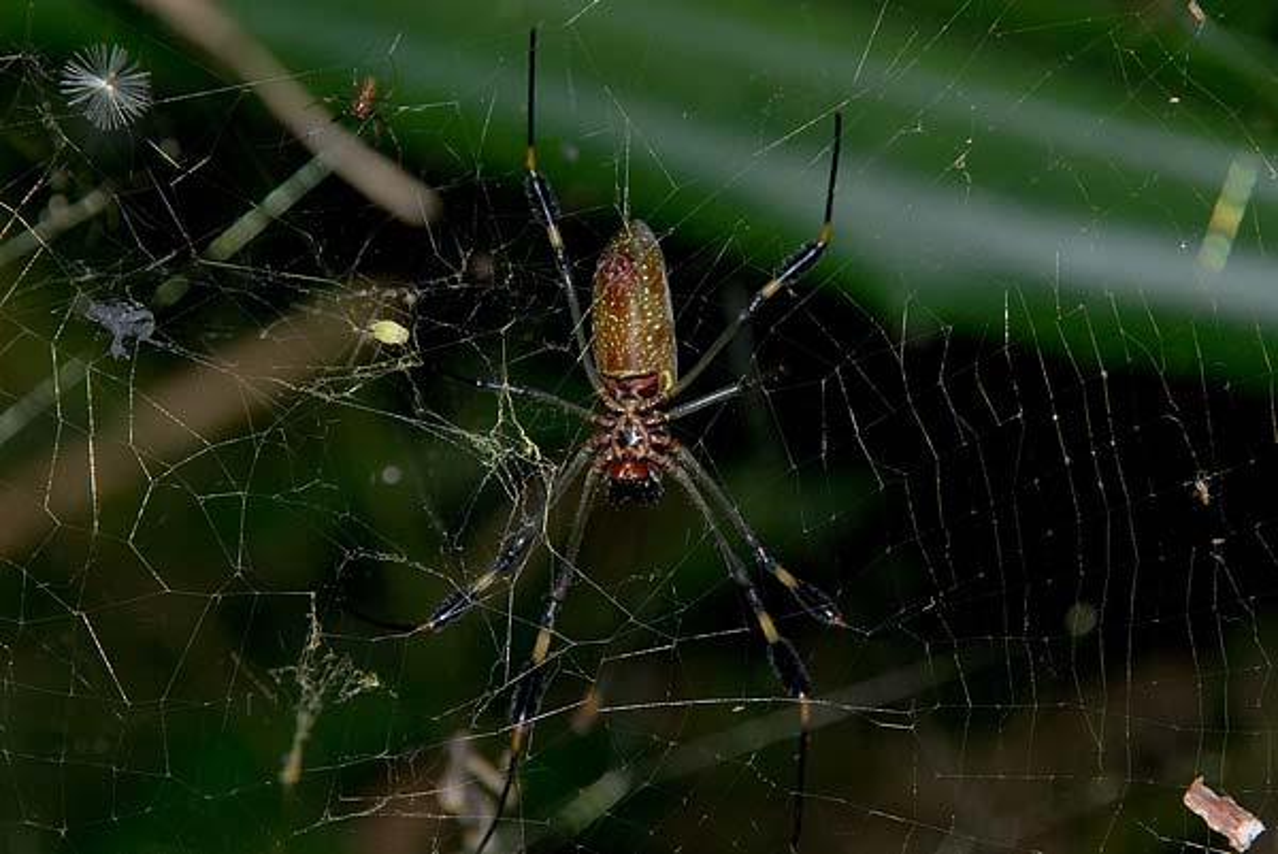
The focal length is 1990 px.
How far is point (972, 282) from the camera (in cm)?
27.2
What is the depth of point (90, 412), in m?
0.30
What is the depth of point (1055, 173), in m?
0.27
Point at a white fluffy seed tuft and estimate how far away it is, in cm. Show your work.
Location: (105, 86)
Opposite edges: (67, 60), (145, 111)
Size in pixels = sqrt((145 - 67)^2 + (111 - 60)^2) = 93 px
True size: about 1.2 cm
Depth = focal length * true size / size in pixels = 1990 * 1.2 / 93 = 25.7 cm
